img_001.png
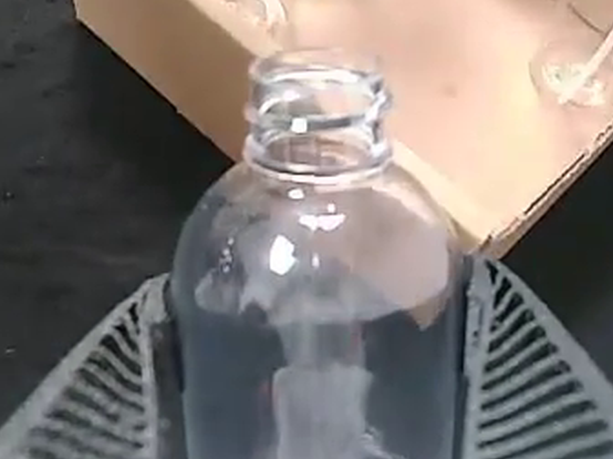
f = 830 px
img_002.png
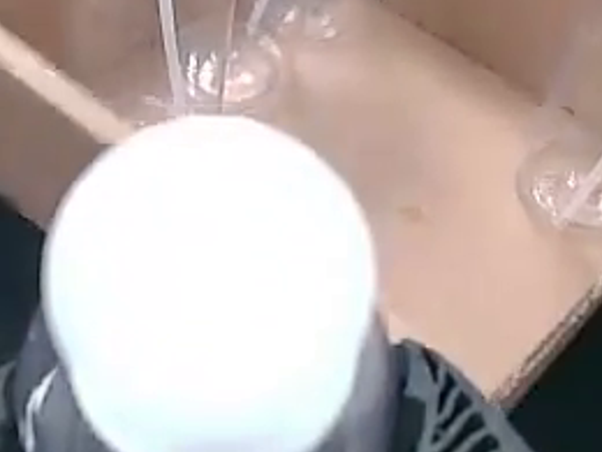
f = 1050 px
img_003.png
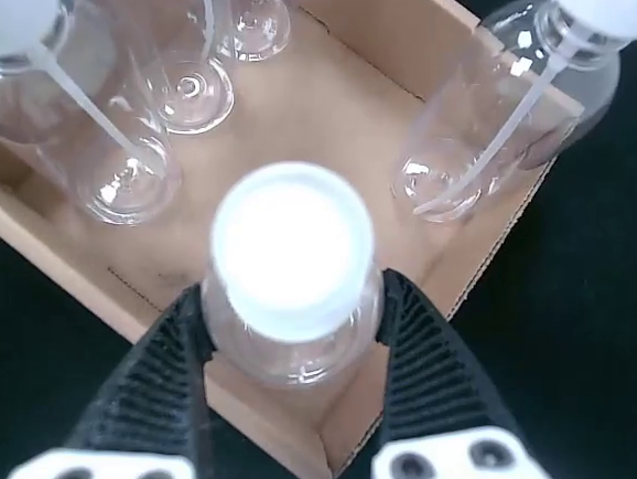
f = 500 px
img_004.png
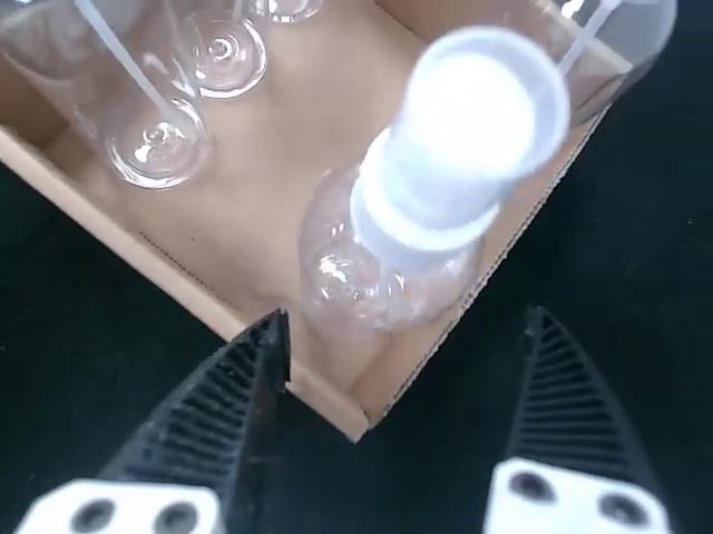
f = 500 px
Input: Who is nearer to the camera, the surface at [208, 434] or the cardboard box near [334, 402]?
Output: surface at [208, 434]
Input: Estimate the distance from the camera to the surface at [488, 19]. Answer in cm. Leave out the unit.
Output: 17.3
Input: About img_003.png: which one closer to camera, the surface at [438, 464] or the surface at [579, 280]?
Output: surface at [438, 464]
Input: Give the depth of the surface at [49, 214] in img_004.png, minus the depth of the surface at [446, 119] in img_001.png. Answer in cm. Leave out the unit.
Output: -7.6
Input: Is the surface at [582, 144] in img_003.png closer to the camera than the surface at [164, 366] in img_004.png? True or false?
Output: false
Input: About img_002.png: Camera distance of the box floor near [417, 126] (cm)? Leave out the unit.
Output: 29.7
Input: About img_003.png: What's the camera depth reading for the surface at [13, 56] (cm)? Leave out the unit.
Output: 10.1
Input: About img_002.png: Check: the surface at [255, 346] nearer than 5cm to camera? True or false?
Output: false
